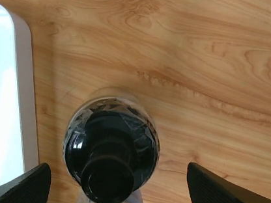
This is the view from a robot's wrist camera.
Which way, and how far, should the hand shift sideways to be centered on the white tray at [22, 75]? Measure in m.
left: 0.081 meters
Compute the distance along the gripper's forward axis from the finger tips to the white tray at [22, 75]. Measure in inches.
3.6 inches
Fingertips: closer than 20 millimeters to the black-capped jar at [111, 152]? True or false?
false
